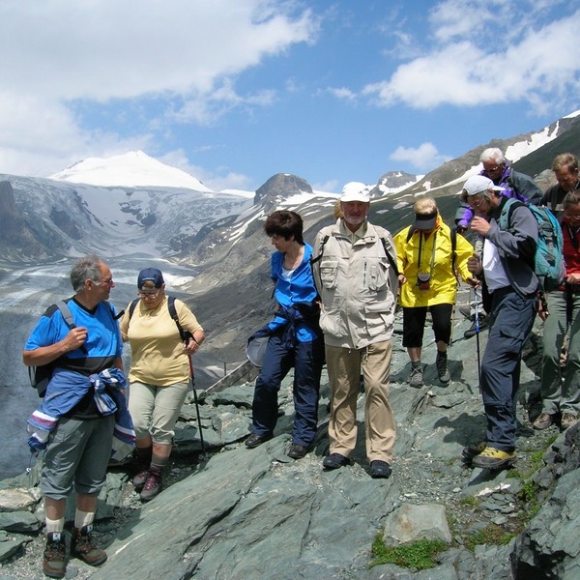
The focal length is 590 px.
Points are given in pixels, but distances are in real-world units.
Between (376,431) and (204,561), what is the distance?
2014 millimetres

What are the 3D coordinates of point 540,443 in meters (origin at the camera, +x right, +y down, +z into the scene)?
(2.59, 1.58, 6.10)

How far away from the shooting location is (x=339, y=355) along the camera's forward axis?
19.6 feet

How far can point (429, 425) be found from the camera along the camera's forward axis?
717cm

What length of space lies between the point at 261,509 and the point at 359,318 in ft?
6.67

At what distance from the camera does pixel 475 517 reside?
5137 millimetres

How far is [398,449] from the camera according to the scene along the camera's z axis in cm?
669

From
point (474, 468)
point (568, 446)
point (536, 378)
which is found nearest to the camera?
point (568, 446)

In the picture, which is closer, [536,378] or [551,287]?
[551,287]

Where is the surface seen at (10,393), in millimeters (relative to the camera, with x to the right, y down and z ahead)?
(-34041, 12640, 71875)

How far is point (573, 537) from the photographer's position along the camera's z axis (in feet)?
12.1

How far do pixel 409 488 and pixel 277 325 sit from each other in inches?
86.7

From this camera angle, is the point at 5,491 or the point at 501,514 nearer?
the point at 501,514

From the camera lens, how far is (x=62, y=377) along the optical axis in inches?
207

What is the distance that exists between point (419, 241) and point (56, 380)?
4749 mm

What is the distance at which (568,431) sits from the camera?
5.08m

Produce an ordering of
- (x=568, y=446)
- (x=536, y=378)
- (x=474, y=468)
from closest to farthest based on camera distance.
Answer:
(x=568, y=446), (x=474, y=468), (x=536, y=378)

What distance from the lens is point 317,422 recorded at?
23.1 feet

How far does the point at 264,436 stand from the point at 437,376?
2.95 meters

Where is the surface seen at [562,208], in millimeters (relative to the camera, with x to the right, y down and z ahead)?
(3288, -987, 7141)

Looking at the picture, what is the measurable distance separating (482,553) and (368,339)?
83.6 inches

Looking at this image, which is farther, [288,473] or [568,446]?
[288,473]

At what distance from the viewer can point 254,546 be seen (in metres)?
5.12
